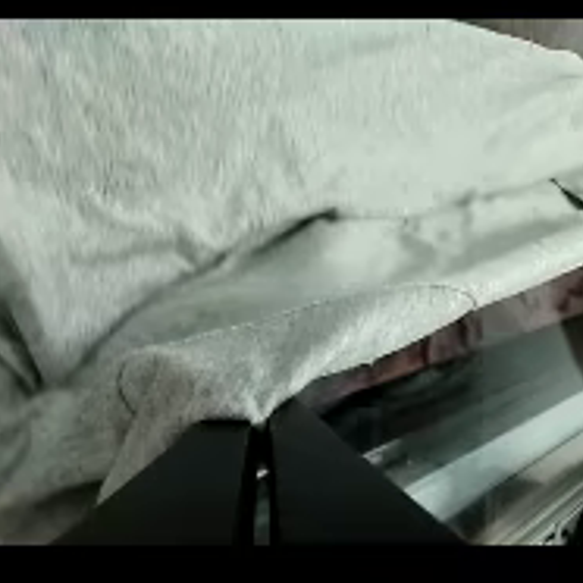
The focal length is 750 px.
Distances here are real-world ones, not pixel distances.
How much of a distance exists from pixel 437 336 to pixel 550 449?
23.5 cm

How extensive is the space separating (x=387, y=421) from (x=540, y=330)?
223 millimetres

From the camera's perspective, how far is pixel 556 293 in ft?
2.169

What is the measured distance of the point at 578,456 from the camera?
0.742 meters

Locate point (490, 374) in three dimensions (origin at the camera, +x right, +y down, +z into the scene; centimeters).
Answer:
(15.2, 6.4, 58.4)

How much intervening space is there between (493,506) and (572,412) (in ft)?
0.511

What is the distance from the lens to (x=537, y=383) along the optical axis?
65.0cm

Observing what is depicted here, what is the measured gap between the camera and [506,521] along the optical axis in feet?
2.055

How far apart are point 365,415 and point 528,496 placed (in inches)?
10.47

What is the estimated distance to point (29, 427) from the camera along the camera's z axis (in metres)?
0.287

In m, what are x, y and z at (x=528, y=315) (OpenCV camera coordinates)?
(0.193, 0.019, 0.625)

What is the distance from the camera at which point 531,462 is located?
653 mm

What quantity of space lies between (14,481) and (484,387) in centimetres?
38.8

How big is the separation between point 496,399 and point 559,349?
4.62 inches

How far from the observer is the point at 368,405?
1.536 feet

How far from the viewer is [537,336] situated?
640 millimetres

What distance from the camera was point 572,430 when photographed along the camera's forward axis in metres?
0.717

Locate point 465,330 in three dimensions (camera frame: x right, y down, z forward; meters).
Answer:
(0.125, 0.028, 0.549)
